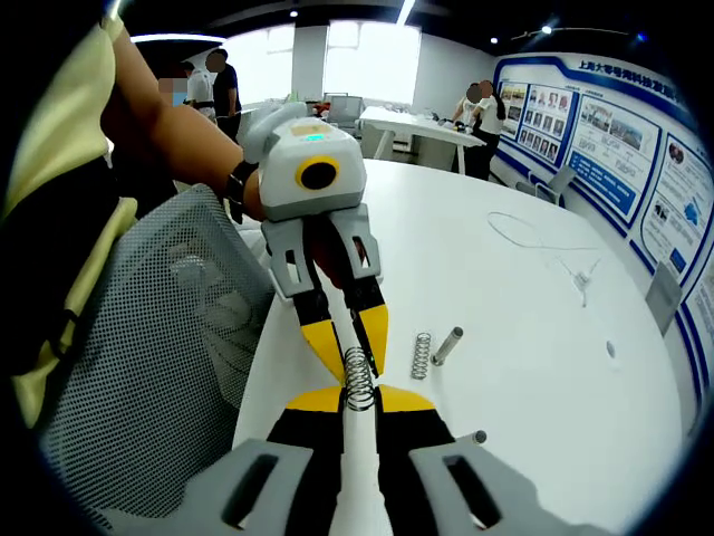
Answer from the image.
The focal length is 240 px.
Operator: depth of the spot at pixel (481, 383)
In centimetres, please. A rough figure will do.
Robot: Looks like 22 cm.
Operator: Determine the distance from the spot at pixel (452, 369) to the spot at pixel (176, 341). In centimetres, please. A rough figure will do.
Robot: My estimate is 28 cm.
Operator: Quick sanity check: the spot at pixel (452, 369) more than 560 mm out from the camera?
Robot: nope
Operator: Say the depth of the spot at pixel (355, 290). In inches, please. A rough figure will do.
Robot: 6 in.
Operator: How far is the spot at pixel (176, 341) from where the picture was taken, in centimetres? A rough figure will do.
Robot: About 16 cm from the camera.
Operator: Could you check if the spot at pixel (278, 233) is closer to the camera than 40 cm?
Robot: yep
